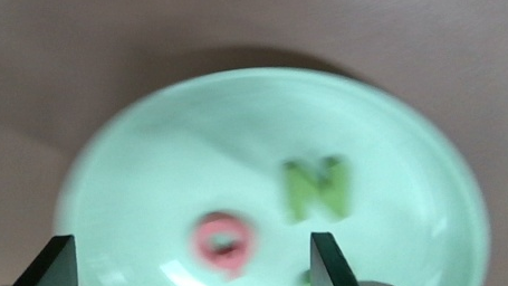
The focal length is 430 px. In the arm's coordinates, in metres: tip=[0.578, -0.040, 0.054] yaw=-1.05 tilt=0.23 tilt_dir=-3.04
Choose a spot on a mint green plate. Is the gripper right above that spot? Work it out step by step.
Mint green plate: at (202, 149)
Where the gripper would land: (209, 168)
Error right in the picture ≈ -0.004 m
Error up in the picture ≈ 0.011 m
Picture right, in the arm's axes = (cos(yaw), sin(yaw)) = (cos(-1.05), sin(-1.05)) = (0.498, -0.867)
Picture up, in the arm's axes = (-sin(yaw), cos(yaw)) = (0.867, 0.498)
Move = error right × picture right + error up × picture up = -0.004 × (0.498, -0.867) + 0.011 × (0.867, 0.498) = (0.008, 0.009) m
Target = tip + move = (0.578, -0.040) + (0.008, 0.009) = (0.586, -0.031) m
Length of the move = √(0.008² + 0.009²) = 0.012 m
Lined up (within 0.02 m)? 0.012 < 0.02, so yes
